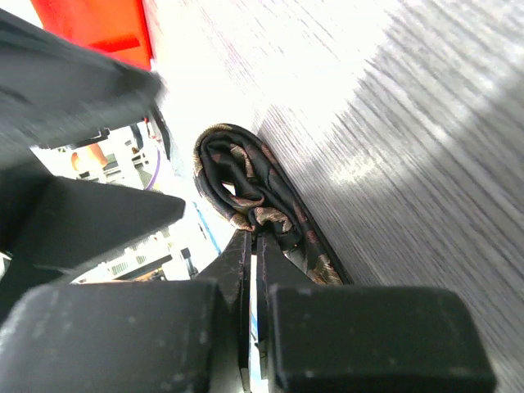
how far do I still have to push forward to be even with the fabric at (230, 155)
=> 0.027 m
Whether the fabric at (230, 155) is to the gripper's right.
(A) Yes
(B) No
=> (B) No
